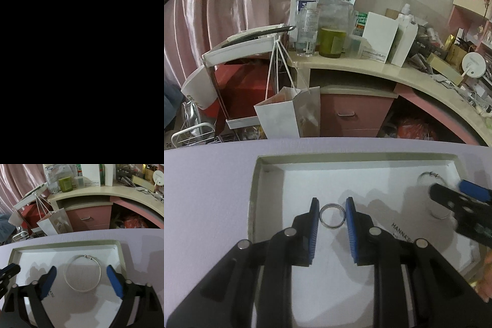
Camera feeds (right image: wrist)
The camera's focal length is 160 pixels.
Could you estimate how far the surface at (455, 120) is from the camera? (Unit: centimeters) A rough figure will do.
About 46 cm

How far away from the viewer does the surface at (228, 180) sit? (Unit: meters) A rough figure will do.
About 0.16 m

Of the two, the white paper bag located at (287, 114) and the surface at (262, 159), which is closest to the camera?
The surface at (262, 159)

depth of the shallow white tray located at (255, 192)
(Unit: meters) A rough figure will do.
About 0.14 m

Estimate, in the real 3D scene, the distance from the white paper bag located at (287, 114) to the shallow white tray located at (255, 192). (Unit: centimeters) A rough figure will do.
About 31 cm

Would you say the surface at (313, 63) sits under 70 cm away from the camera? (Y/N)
Y

